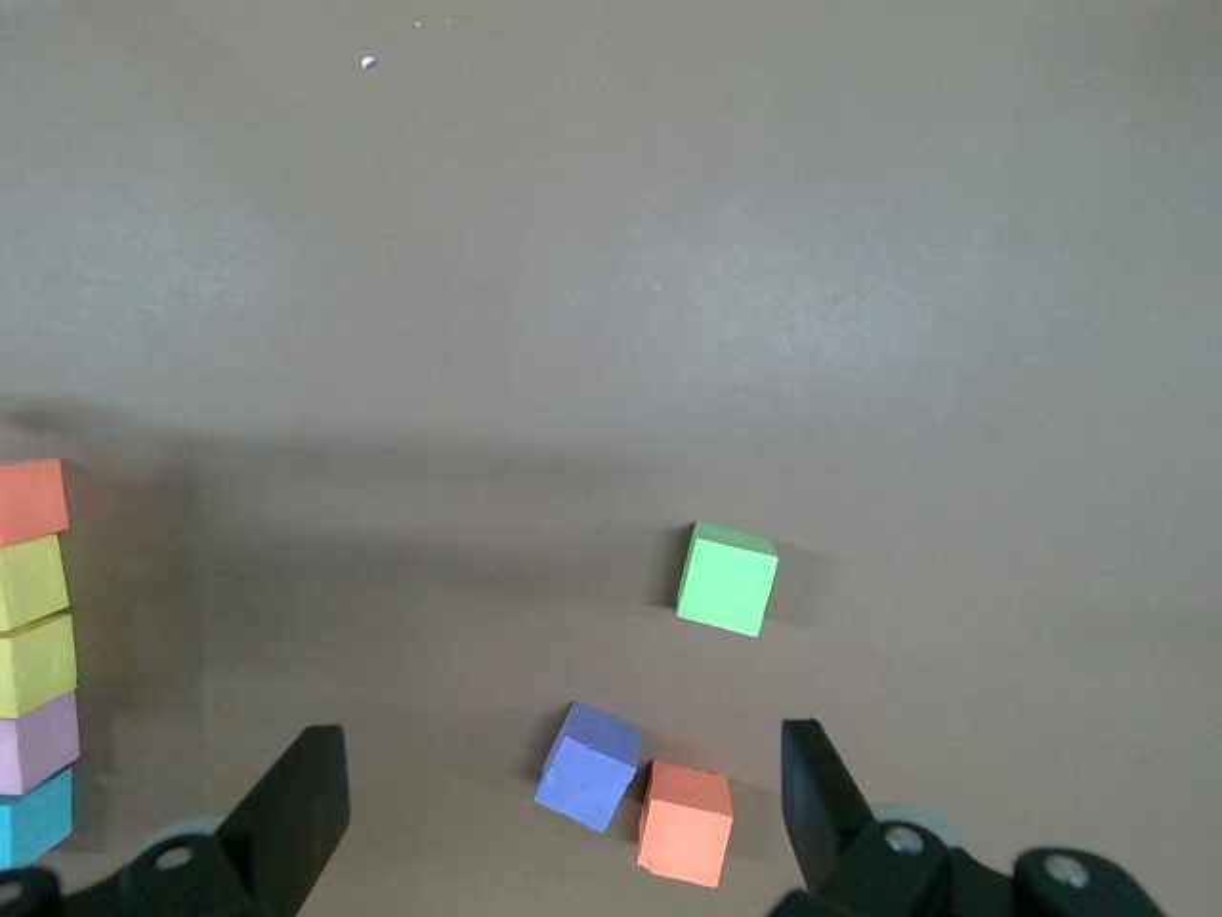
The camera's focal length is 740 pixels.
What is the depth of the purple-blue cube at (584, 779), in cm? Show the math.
Physical span ≈ 7.8 cm
Edges: (567, 815), (613, 718)
Apparent span = √((613 − 567)² + (815 − 718)²) = 107 px
Depth = focal length × physical span / apparent span = 740 × 7.8 / 107 = 53.9 cm
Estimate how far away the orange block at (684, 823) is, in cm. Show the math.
Physical span ≈ 6.5 cm
Edges: (642, 815), (728, 833)
Apparent span = √((728 − 642)² + (833 − 815)²) = 88 px
Depth = focal length × physical span / apparent span = 740 × 6.5 / 88 = 54.7 cm
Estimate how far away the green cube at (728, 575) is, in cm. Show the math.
Physical span ≈ 7.0 cm
Edges: (716, 625), (739, 532)
Apparent span = √((739 − 716)² + (625 − 532)²) = 96 px
Depth = focal length × physical span / apparent span = 740 × 7.0 / 96 = 54.0 cm
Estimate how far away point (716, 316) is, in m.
0.55
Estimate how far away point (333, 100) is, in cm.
54.5
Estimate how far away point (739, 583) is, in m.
0.52
